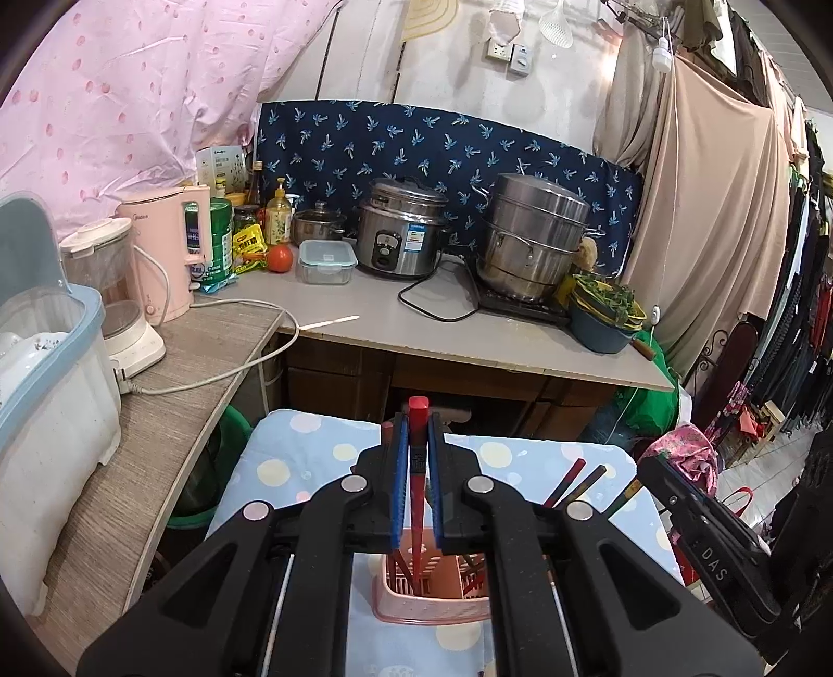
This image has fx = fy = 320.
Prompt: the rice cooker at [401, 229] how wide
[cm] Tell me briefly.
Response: The rice cooker at [401, 229] is approximately 23.2 centimetres in width.

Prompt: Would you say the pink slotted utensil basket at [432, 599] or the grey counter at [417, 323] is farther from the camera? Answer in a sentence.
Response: Of the pink slotted utensil basket at [432, 599] and the grey counter at [417, 323], the more distant from the viewpoint is the grey counter.

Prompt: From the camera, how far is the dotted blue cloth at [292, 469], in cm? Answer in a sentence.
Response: Looking through the camera, the dotted blue cloth at [292, 469] is about 38.8 centimetres away.

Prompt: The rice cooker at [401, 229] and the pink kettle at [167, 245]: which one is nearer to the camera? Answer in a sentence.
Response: The rice cooker at [401, 229] and the pink kettle at [167, 245] differ in depth, and the closer of them is the pink kettle.

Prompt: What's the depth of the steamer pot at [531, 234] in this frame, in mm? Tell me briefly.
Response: The depth of the steamer pot at [531, 234] is 734 millimetres.

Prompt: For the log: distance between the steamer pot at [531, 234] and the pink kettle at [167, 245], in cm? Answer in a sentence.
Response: The real-world distance between the steamer pot at [531, 234] and the pink kettle at [167, 245] is approximately 79.9 centimetres.

